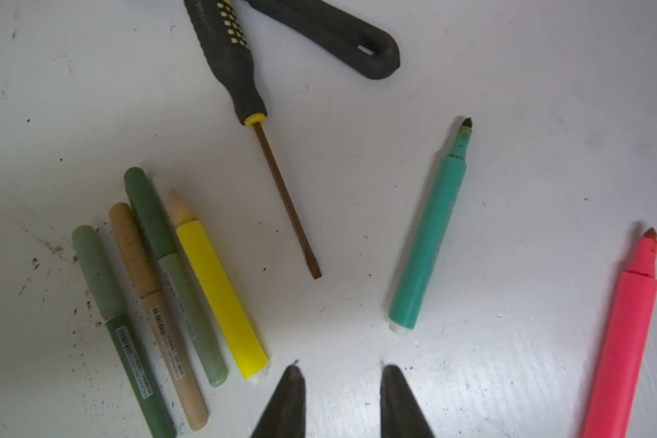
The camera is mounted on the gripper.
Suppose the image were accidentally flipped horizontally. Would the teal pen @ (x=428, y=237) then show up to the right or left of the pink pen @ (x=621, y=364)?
right
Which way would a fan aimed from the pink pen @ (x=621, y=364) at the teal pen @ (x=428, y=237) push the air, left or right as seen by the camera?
left
